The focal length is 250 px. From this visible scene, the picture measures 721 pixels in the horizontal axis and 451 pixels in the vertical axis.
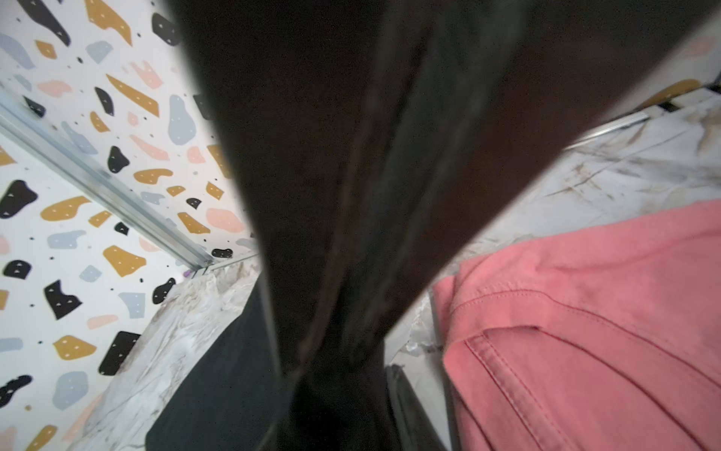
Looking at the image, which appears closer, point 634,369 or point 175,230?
point 634,369

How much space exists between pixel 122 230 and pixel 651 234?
1.973 feet

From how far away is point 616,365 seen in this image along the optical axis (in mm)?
108

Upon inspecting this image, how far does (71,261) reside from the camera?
1.148 feet

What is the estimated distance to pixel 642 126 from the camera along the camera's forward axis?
0.202 metres

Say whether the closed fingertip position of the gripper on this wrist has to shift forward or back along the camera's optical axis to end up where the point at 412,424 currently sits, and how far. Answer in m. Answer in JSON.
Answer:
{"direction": "back", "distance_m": 0.031}

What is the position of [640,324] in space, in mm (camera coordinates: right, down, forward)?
(129, 39, 114)

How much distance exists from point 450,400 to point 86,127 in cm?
49.3

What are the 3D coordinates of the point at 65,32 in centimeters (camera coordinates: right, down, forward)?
(-30.4, -19.6, 26.3)

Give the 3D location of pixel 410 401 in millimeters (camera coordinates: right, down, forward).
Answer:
(15, 45, 72)

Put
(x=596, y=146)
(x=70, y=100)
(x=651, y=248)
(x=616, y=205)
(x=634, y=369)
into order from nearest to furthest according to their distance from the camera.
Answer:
(x=634, y=369), (x=651, y=248), (x=616, y=205), (x=596, y=146), (x=70, y=100)

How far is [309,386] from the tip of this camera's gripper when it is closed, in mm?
40

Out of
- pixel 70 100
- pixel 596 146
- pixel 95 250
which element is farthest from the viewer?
pixel 95 250

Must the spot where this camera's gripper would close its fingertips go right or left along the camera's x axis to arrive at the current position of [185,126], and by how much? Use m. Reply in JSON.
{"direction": "left", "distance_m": 0.214}

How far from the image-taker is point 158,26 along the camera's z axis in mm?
254

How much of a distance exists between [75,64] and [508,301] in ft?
1.547

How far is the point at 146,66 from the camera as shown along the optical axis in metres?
0.277

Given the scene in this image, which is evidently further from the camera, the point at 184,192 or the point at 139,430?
the point at 184,192

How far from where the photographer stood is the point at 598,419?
100 millimetres

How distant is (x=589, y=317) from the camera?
0.404ft

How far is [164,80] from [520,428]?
41.4cm

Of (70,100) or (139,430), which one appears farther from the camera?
(70,100)

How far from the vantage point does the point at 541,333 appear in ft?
0.415

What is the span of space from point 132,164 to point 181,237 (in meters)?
0.130

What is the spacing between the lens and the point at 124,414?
0.258 metres

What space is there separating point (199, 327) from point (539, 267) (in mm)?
337

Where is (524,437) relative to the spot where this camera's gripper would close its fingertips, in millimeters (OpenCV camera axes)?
(70, 29, 10)
